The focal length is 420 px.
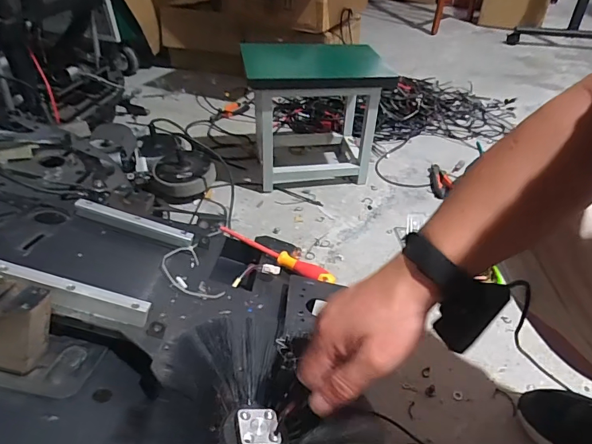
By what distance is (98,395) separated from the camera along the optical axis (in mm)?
475

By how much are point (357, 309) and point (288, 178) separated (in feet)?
2.65

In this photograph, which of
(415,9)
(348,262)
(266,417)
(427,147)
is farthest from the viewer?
(415,9)

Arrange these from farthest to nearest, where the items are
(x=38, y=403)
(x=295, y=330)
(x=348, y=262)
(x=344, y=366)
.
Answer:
(x=348, y=262)
(x=295, y=330)
(x=38, y=403)
(x=344, y=366)

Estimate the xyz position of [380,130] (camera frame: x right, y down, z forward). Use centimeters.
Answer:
(27.3, -29.2, 135.1)

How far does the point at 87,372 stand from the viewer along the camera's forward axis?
1.622 feet

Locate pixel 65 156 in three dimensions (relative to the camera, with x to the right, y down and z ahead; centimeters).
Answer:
(-49.1, -13.8, 94.7)

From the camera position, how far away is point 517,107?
153.7 centimetres

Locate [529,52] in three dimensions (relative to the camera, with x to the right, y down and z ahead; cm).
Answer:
(115.8, -84.0, 204.2)

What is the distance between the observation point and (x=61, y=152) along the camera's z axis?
3.121 ft

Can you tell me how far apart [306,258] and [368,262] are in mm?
137

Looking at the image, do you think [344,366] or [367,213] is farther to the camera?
[367,213]

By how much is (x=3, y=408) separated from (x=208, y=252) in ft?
1.15

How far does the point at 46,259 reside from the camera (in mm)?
575

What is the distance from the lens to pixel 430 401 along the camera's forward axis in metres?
0.66

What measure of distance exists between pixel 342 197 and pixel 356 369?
80.8 cm

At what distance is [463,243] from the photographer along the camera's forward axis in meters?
0.33

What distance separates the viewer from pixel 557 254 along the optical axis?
1.344ft

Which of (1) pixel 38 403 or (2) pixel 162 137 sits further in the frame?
(2) pixel 162 137

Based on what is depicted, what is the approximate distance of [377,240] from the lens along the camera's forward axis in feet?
3.19

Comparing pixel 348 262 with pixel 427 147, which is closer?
pixel 348 262

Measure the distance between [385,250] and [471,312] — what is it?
594mm

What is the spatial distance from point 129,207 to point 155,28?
122.0 centimetres
